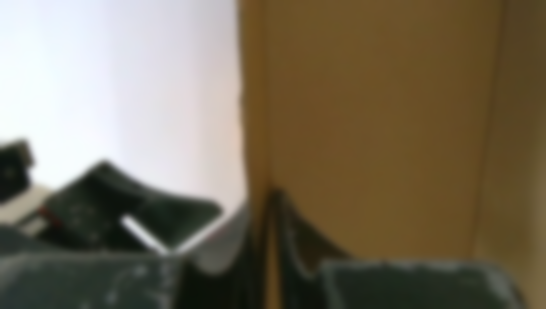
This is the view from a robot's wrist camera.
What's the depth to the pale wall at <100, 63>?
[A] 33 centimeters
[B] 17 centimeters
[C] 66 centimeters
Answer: [C] 66 centimeters
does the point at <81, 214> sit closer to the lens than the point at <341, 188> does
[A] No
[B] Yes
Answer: [A] No
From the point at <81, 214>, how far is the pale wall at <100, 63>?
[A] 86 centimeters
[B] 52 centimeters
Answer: [B] 52 centimeters
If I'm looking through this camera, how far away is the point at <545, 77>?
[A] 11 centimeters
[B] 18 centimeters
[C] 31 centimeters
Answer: [B] 18 centimeters
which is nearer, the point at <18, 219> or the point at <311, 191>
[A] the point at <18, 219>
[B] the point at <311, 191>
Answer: [B] the point at <311, 191>
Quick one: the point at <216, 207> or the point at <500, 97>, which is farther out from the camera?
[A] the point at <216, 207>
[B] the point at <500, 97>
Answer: [A] the point at <216, 207>
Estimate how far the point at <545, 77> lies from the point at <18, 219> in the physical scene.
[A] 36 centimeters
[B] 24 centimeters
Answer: [A] 36 centimeters
